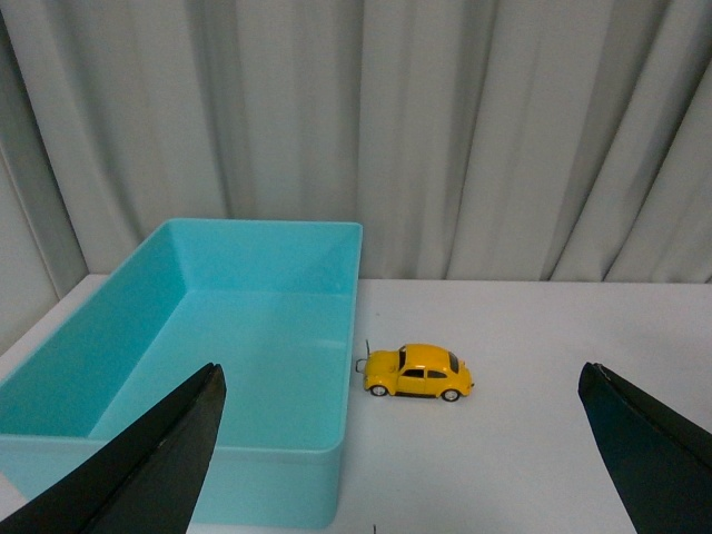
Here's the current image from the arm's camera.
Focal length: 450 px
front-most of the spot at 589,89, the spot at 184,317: the spot at 589,89
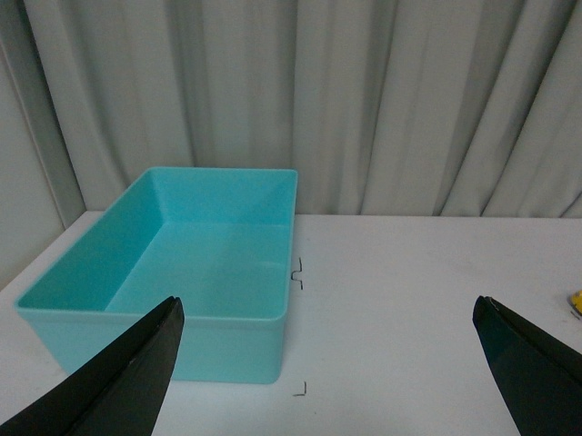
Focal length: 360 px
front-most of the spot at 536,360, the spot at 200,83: the spot at 536,360
